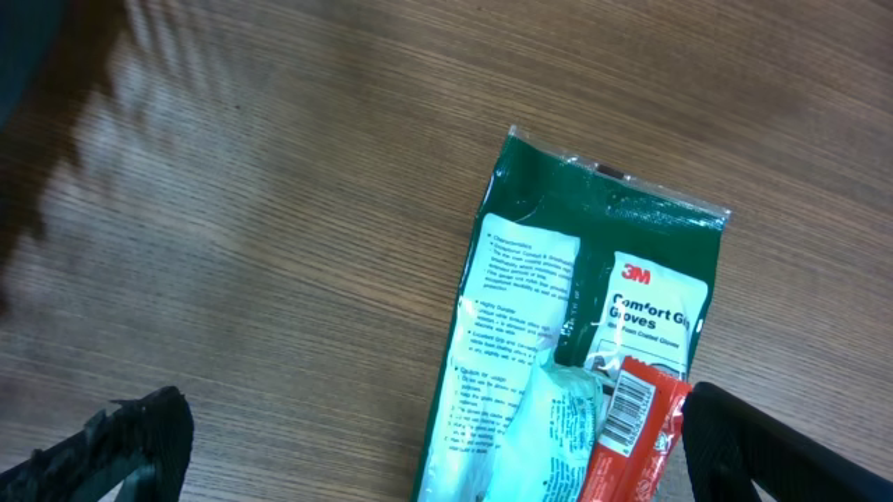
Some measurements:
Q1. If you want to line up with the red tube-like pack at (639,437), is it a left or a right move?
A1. Right!

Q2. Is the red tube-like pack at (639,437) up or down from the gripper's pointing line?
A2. It's down.

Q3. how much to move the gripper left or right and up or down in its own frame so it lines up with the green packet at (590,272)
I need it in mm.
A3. It's 74 mm right and 39 mm down.

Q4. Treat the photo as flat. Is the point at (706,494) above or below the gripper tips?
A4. In the photo, the point at (706,494) is below the gripper tips.

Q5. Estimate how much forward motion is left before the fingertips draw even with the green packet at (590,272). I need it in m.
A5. Approx. 0.132 m.

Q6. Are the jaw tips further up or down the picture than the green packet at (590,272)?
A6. In the picture, the jaw tips appear further down.

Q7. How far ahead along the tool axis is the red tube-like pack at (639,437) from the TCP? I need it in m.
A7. 0.064 m in the pointing direction.

